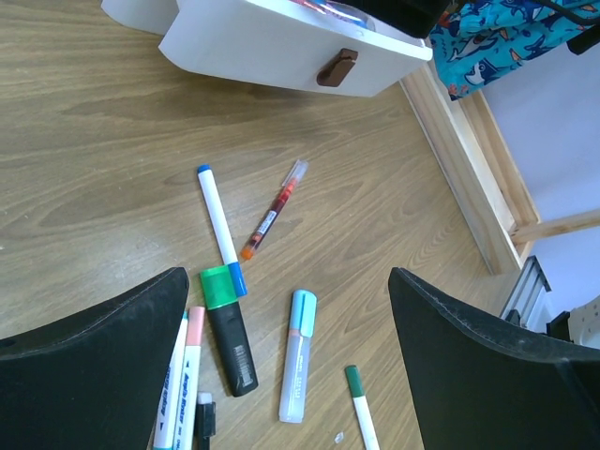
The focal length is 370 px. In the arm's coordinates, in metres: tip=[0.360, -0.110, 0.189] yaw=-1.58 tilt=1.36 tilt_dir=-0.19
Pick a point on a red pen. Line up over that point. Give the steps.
Red pen: at (292, 180)
Spot straight below the gripper: (149, 328)
Error right in the picture ≈ 0.123 m
Error up in the picture ≈ 0.169 m
Picture right, in the arm's axes = (cos(yaw), sin(yaw)) = (cos(-1.58), sin(-1.58)) = (-0.009, -1.000)
Picture up, in the arm's axes = (-sin(yaw), cos(yaw)) = (1.000, -0.009)
Move = error right * picture right + error up * picture up = 0.123 * (-0.009, -1.000) + 0.169 * (1.000, -0.009) = (0.168, -0.125) m
New position = tip + move = (0.360, -0.110) + (0.168, -0.125) = (0.528, -0.235) m
Length of the move = sqrt(0.168^2 + (-0.125)^2) = 0.209 m
Lined up before the move (within 0.02 m)? 0.209 >= 0.02, so no
